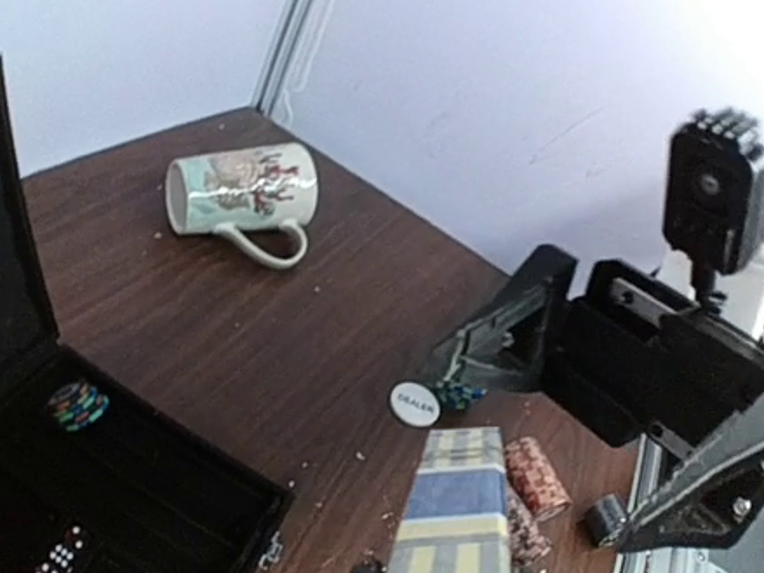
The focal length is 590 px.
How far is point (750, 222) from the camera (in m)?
0.18
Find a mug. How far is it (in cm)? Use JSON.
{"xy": [227, 194], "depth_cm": 53.4}
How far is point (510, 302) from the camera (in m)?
0.22
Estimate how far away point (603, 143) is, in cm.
72.3
